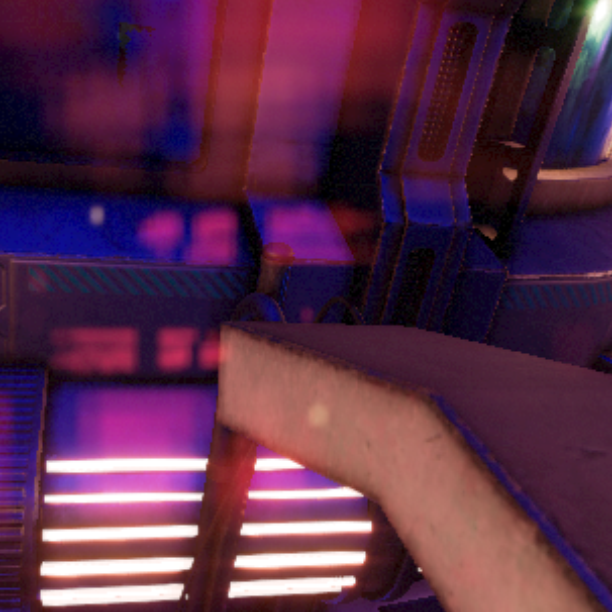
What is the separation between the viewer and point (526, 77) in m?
3.57

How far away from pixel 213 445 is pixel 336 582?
1148mm

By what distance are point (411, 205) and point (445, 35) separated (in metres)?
0.67

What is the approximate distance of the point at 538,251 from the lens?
381cm

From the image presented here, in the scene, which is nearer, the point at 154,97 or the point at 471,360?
the point at 471,360

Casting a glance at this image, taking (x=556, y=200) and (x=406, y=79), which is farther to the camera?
(x=556, y=200)

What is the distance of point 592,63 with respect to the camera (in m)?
4.23

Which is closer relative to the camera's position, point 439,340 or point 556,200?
point 439,340

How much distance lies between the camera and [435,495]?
25.5 inches

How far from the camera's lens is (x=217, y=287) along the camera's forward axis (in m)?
3.01

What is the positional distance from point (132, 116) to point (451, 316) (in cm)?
188

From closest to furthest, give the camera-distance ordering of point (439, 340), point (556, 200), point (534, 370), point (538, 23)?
point (534, 370)
point (439, 340)
point (538, 23)
point (556, 200)

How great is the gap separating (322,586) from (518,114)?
2.90 m

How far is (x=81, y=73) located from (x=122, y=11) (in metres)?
0.35

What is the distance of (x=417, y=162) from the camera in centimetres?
286

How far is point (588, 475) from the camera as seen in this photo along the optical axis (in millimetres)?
584

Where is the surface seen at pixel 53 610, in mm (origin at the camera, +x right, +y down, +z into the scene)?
(-1490, 1792, 3603)

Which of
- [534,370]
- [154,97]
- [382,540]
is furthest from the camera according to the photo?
[154,97]

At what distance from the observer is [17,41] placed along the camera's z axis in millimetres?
2888

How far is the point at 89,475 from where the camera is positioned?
8.10 feet

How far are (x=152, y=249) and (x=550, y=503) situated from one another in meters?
2.57

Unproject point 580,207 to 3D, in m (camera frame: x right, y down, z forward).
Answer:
(1.67, -0.63, 4.45)

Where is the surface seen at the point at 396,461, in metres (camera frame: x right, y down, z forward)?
(0.09, 0.16, 0.72)
